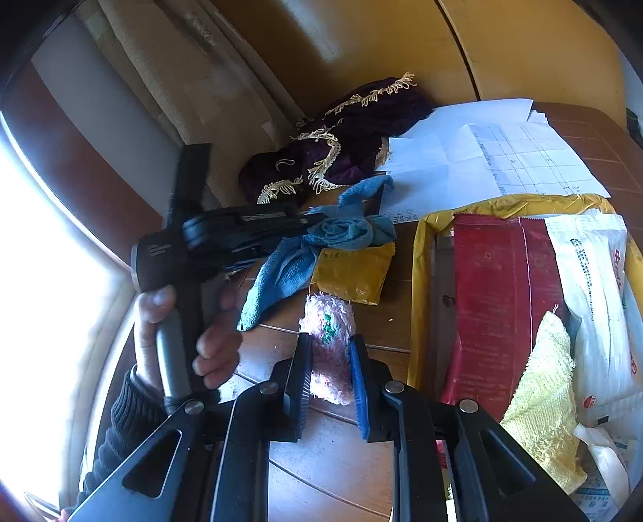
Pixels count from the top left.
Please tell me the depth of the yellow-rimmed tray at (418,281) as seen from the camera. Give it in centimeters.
14.8 cm

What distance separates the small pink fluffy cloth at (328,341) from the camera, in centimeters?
11.4 cm

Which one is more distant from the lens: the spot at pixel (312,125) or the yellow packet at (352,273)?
the spot at pixel (312,125)

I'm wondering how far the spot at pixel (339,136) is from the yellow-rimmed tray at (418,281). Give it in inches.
12.3 in

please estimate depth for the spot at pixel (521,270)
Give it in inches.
4.7 in

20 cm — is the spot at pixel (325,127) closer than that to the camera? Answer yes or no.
no

